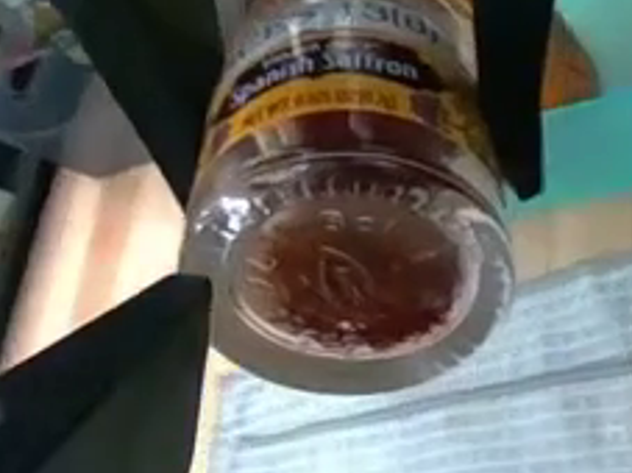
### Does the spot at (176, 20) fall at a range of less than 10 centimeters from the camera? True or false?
false

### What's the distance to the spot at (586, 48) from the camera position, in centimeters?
Estimated at 37.1 centimeters.

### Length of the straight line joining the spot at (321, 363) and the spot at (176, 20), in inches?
They're about 2.0 inches apart.

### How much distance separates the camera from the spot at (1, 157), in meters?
Its depth is about 2.216 meters.

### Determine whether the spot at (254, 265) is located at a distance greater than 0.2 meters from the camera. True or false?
false

